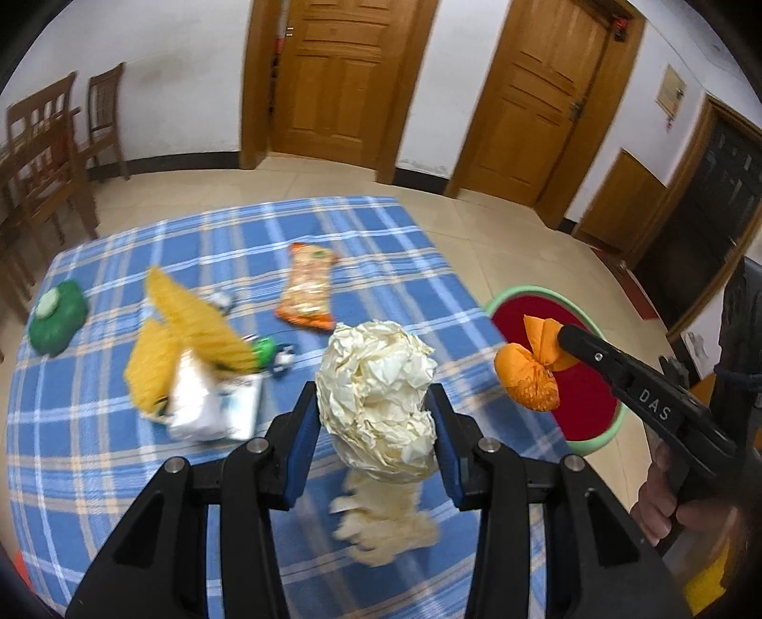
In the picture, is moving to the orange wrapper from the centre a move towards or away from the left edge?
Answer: away from
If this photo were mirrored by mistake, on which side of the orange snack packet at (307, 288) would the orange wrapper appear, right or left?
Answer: left
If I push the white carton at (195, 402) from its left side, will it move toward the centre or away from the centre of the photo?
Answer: toward the centre
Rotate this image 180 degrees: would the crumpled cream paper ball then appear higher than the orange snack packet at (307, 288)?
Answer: yes
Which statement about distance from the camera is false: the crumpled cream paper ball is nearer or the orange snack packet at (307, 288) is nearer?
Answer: the orange snack packet is nearer
